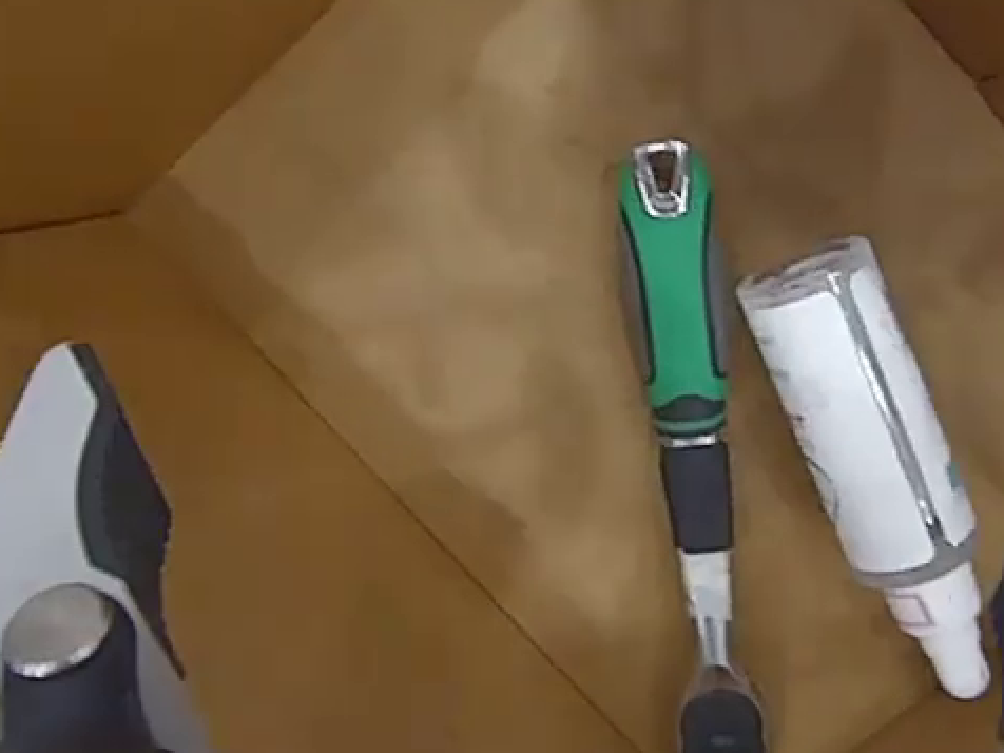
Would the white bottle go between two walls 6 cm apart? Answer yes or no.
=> yes
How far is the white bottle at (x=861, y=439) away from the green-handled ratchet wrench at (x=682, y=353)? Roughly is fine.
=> about 5 cm
